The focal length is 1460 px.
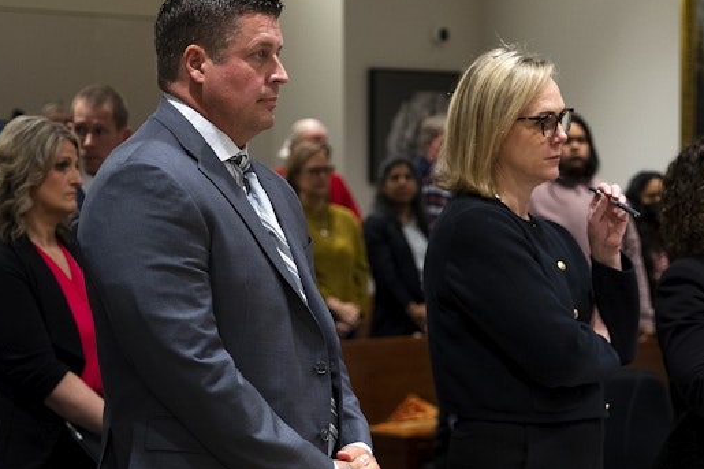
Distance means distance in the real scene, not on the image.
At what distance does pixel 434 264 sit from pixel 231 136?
0.60m

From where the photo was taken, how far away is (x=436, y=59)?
8.73m

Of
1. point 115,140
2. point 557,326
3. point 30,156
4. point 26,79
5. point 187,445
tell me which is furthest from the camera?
point 26,79

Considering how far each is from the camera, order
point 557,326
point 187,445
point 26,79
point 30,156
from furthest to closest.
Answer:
point 26,79 > point 30,156 > point 557,326 > point 187,445

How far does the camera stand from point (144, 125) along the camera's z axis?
232 cm

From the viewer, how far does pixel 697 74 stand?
26.2 ft

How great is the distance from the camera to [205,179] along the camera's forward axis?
88.3 inches

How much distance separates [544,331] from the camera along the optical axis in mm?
2604

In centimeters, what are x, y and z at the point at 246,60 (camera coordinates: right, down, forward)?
(-17, -27, 232)

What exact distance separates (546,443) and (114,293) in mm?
915

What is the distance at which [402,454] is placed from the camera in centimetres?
552

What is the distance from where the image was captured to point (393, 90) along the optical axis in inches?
330

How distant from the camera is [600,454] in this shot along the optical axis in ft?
9.09

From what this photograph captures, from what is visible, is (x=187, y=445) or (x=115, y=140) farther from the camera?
(x=115, y=140)

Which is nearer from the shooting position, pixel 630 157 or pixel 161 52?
pixel 161 52

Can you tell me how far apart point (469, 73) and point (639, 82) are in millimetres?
5613

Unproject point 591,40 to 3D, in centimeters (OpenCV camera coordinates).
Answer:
(140, -113, 851)

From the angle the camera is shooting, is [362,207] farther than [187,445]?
Yes

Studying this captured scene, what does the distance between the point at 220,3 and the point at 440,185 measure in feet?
2.31

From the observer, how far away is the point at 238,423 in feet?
6.89

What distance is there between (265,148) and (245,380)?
651cm

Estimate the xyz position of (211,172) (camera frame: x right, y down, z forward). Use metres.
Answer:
(-0.22, -0.10, 2.26)

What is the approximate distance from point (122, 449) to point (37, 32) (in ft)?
19.6
